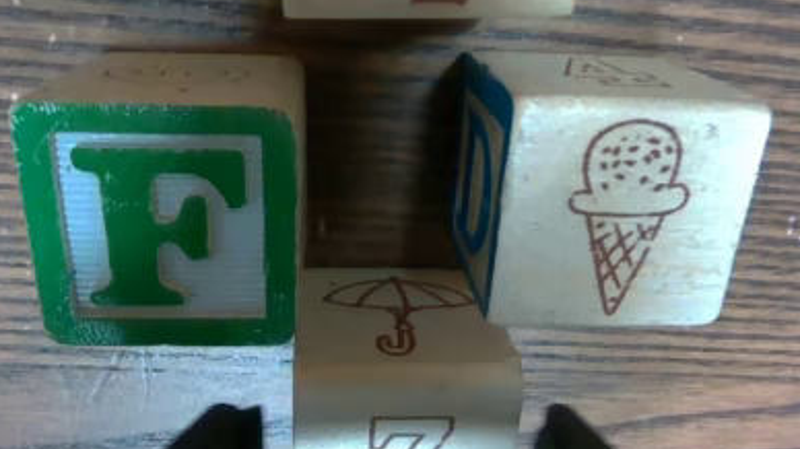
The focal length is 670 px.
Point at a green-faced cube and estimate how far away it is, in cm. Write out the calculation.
Location: (159, 136)
Endpoints: (23, 199), (300, 199)
Size in pixels = 300 - 23 = 277 px
Real size ≈ 3.0 cm
Distance from the camera = focal length · real size / size in pixels = 670 · 3.0 / 277 = 7.3 cm
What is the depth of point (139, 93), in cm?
7.4
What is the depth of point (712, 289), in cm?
8.3
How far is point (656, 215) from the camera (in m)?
0.079
